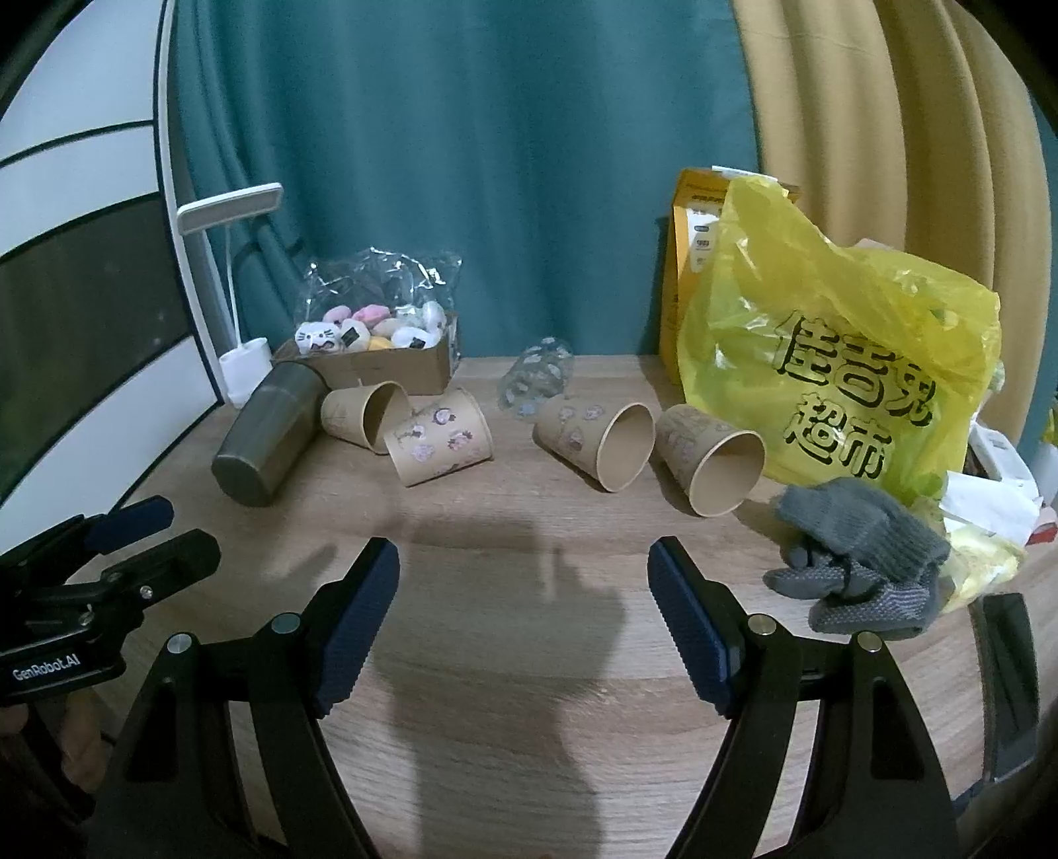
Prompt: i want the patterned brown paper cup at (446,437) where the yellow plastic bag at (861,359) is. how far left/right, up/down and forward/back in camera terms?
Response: Right by 345 mm, then up by 65 mm, then back by 77 mm.

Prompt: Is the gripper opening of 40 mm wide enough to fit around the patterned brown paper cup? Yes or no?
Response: No.

